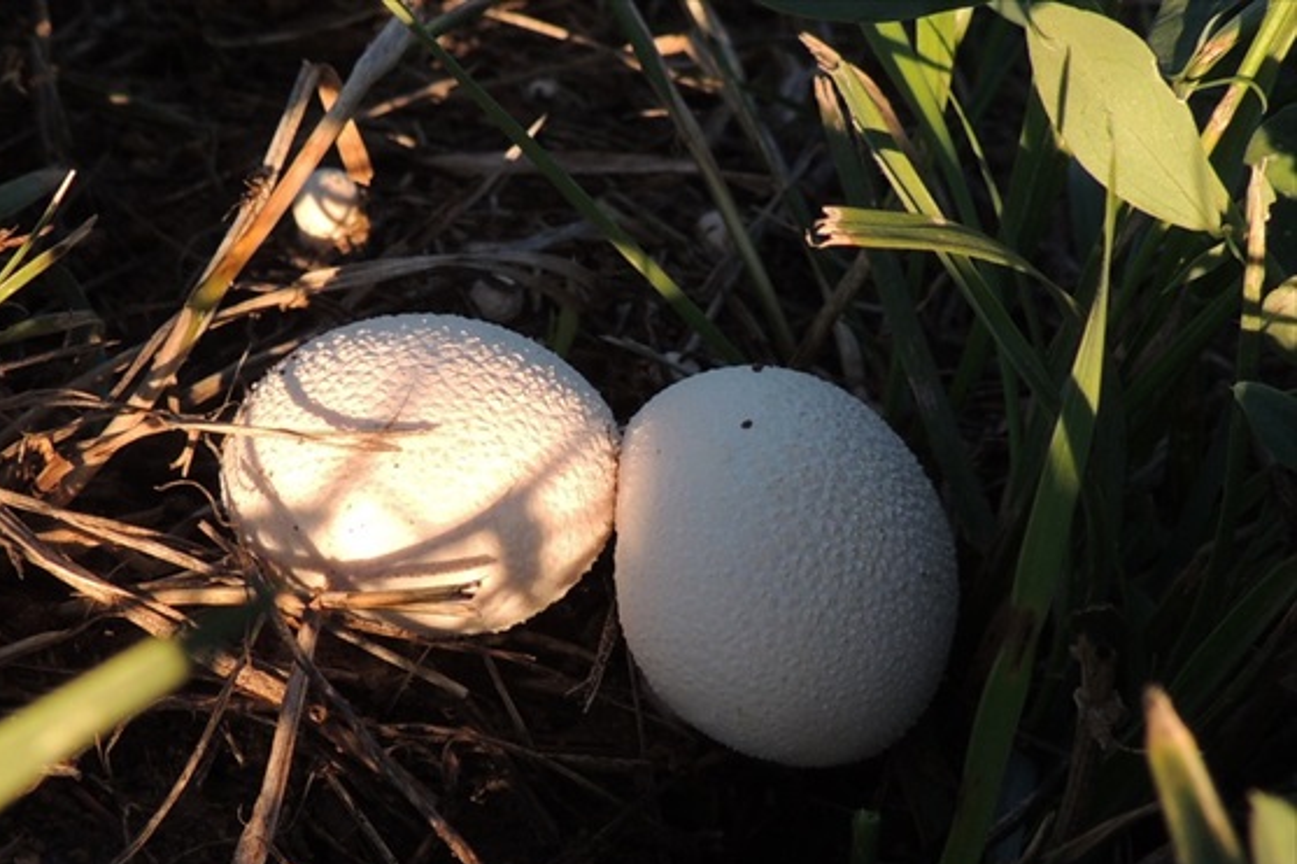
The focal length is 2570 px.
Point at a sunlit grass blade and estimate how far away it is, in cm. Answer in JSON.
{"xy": [927, 241], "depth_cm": 25.7}
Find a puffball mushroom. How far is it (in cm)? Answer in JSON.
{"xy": [783, 567], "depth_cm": 26.7}
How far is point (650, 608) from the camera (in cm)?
27.3
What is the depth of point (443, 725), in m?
0.290
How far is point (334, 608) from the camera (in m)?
0.278
